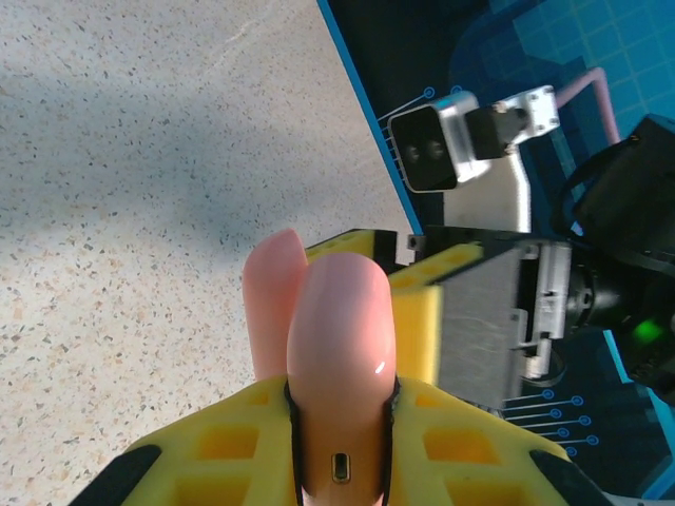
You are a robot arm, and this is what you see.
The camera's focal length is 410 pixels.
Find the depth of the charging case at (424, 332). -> 12.9 centimeters
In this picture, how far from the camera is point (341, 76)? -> 61.2 centimeters
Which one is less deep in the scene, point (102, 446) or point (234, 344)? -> Point (102, 446)
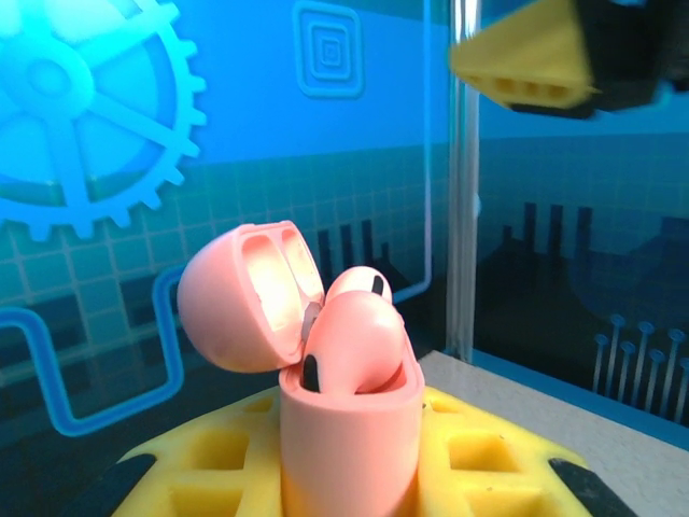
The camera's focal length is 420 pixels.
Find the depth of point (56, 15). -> 36.8 centimeters
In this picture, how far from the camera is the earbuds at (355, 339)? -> 6.1 centimeters
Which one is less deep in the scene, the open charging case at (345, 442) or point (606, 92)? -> The open charging case at (345, 442)
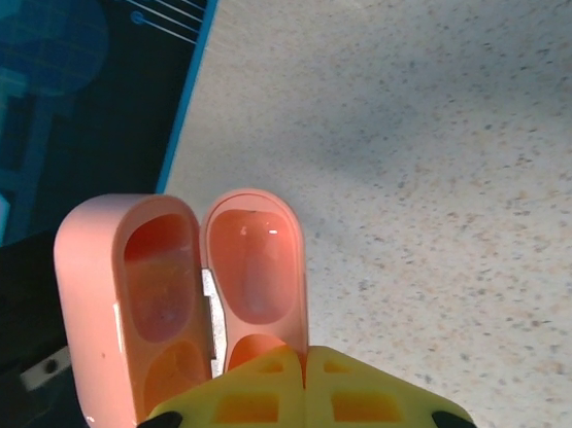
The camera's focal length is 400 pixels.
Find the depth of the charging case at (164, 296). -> 8.5 centimeters
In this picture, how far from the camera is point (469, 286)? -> 21.0 centimeters
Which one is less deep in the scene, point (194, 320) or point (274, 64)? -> Point (194, 320)
